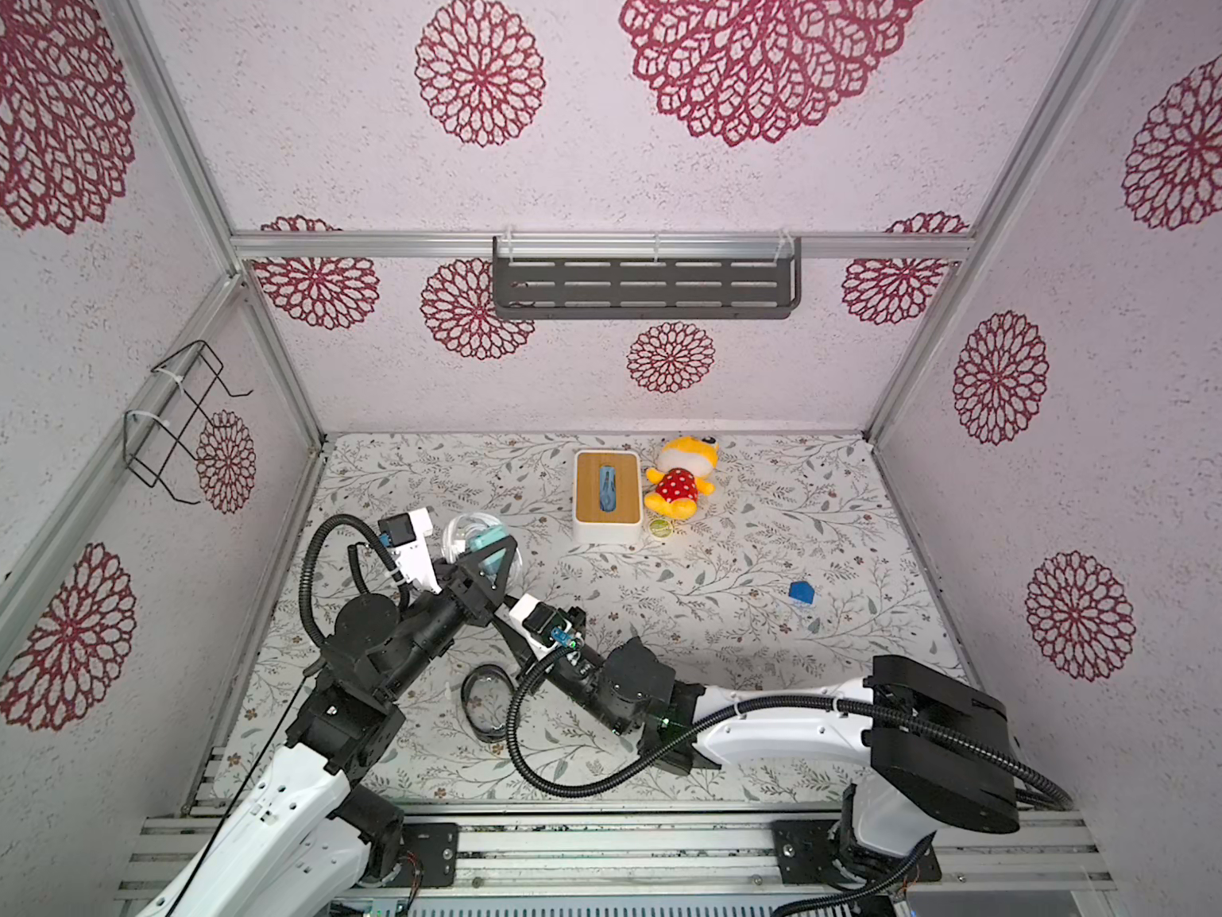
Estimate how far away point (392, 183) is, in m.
0.883
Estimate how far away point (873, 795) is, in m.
0.610
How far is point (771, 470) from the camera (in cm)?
118.9
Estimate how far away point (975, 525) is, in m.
0.999
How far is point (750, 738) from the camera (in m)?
0.543
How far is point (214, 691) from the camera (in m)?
0.941
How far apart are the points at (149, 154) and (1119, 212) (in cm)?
124.4
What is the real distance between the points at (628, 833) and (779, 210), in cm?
93.9
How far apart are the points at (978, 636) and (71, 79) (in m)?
1.457
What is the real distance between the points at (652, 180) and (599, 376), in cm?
38.3
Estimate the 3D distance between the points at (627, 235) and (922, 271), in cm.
51.6
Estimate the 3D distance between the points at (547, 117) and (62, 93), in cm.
56.0
